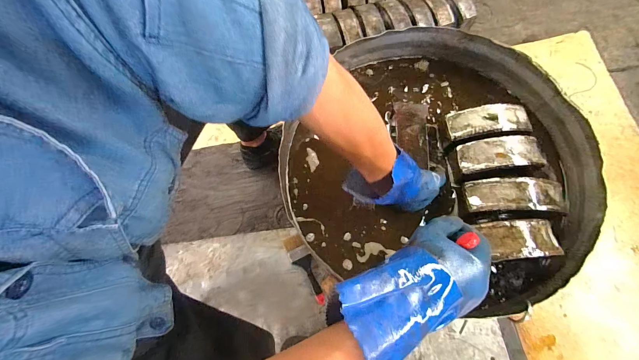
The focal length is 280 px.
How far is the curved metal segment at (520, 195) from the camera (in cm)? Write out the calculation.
Edges: (463, 194), (563, 195)
True size across the line of sight ≈ 17.7 cm
Size in the image = √((563 − 463)² + (195 − 194)²) = 100 px
Depth = focal length × true size / size in the image = 280 × 17.7 / 100 = 49.6 cm
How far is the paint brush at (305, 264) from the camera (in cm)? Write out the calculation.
Edges: (284, 239), (324, 302)
True size across the line of sight ≈ 21.5 cm
Size in the image = √((324 − 284)² + (302 − 239)²) = 75 px
Depth = focal length × true size / size in the image = 280 × 21.5 / 75 = 80.3 cm
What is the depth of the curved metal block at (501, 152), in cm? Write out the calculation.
Edges: (457, 159), (540, 149)
True size across the line of sight ≈ 15.8 cm
Size in the image = √((540 − 457)² + (159 − 149)²) = 84 px
Depth = focal length × true size / size in the image = 280 × 15.8 / 84 = 52.7 cm
